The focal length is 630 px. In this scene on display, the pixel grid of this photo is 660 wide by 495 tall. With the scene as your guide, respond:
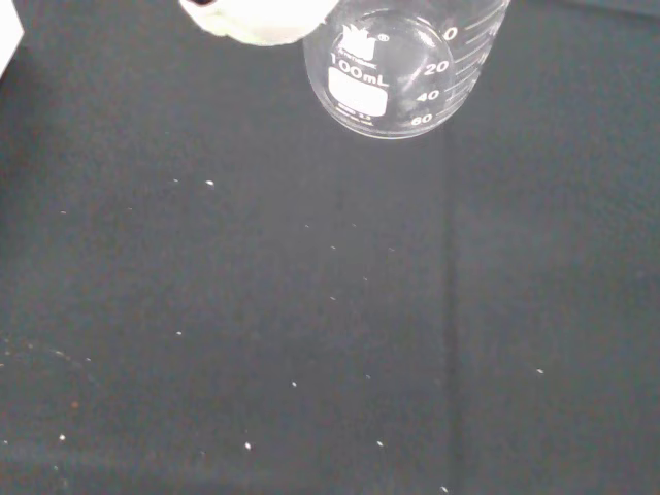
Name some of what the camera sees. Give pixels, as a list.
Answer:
- beaker (402,67)

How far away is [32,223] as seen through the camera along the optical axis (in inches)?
12.36

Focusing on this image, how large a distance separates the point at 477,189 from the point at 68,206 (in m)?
0.222

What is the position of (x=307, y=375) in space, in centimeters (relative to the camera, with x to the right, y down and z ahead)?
(-1.2, 6.0, 29.4)

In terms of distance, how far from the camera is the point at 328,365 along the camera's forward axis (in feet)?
0.978

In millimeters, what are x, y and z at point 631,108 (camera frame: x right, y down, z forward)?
(194, -91, 413)

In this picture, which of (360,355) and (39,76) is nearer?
(360,355)

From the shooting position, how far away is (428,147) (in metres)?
0.374

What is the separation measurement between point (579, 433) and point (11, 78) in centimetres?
35.2

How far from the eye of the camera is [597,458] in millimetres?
294

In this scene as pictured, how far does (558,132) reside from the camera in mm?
394

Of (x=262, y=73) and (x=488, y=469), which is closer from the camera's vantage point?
(x=488, y=469)

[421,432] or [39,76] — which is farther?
[39,76]

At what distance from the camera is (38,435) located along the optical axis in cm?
26.5

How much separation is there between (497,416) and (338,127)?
0.602ft

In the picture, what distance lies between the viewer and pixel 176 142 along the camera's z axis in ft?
1.150

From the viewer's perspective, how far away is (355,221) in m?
0.341
